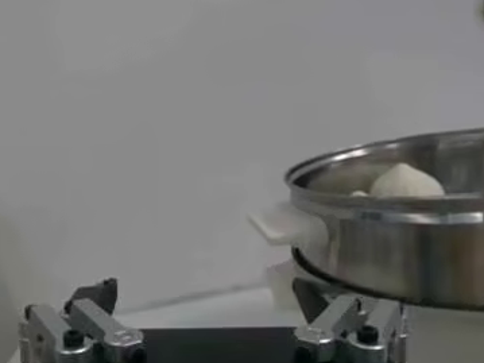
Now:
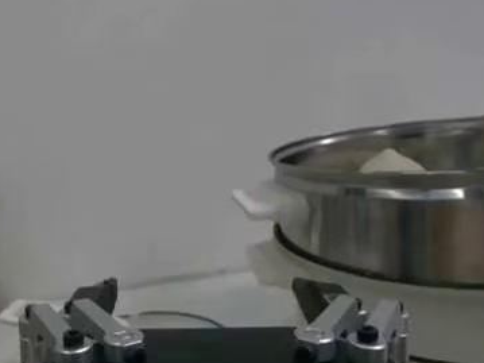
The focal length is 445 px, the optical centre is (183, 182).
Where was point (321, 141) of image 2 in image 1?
[335, 157]
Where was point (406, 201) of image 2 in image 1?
[425, 225]
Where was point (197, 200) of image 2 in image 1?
[210, 218]
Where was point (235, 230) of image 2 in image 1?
[249, 246]
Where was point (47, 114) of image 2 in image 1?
[59, 139]
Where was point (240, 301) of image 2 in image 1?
[258, 318]
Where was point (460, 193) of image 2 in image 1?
[479, 217]
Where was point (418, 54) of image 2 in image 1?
[425, 64]
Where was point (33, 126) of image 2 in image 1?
[45, 151]
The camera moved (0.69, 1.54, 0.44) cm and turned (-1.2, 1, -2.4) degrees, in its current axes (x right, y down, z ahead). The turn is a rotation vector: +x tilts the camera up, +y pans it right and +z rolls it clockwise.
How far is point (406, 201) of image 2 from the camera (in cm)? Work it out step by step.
In image 1: (425, 225)
Lens distortion: small
Corrected for the turn = (425, 225) rotated by (1.2, -1, 2.4) degrees = (413, 225)
Shift in y = 225 − 201 = 24 px
Pixels from centre = 225 − 182 = 43 px
Depth = (focal length × move down − pixels from centre × move ahead) / shift = (445 × 1.54 − 43 × 0.44) / 24 = (685.3 − 18.92) / 24 = 666.38 / 24 = 27.8 cm
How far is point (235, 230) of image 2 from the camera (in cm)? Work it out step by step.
In image 1: (249, 246)
Lens distortion: small
Corrected for the turn = (249, 246) rotated by (1.2, -1, 2.4) degrees = (238, 239)
Shift in y = 239 − 230 = 9 px, too small to triangulate
Estimated depth ≈ 70.9 cm
